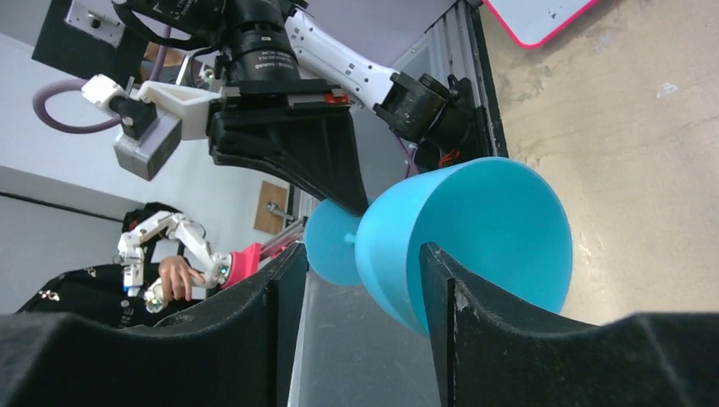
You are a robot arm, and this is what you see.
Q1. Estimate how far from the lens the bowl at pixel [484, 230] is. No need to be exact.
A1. Measured from the camera, the bowl at pixel [484, 230] is 19 centimeters away.

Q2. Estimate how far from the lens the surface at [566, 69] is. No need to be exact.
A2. Measured from the camera, the surface at [566, 69] is 46 centimeters away.

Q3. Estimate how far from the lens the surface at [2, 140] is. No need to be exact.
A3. Measured from the camera, the surface at [2, 140] is 222 centimeters away.

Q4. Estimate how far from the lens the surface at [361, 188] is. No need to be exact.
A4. Measured from the camera, the surface at [361, 188] is 29 centimeters away.

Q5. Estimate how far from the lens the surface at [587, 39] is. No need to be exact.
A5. Measured from the camera, the surface at [587, 39] is 45 centimeters away.

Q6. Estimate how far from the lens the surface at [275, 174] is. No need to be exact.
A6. Measured from the camera, the surface at [275, 174] is 29 centimeters away.

